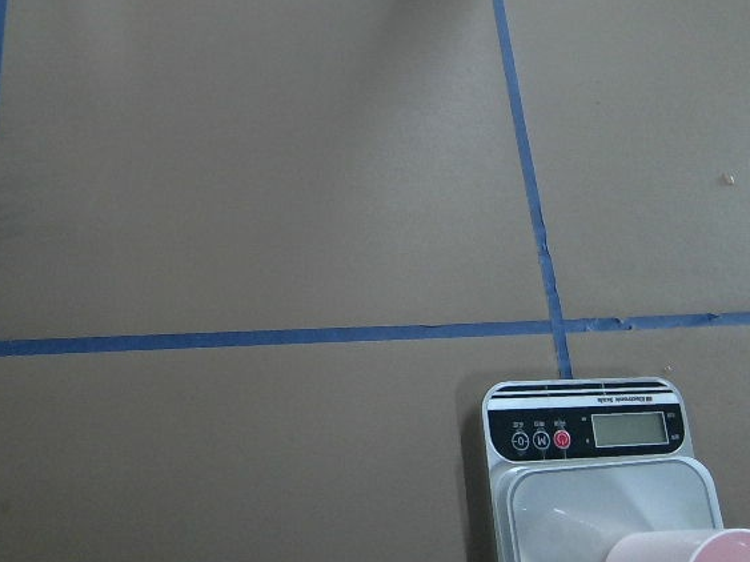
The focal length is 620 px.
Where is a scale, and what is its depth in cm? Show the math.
Pixel: (592, 464)
Edges: (491, 490), (704, 466)
Apparent span = √((704 - 491)² + (490 - 466)²) = 214 px
True span ≈ 14.5 cm
Distance from the camera = focal length × true span / apparent span = 620 × 14.5 / 214 = 42.0 cm
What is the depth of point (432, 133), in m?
0.48
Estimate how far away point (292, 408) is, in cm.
41.0
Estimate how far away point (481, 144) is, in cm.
48.9
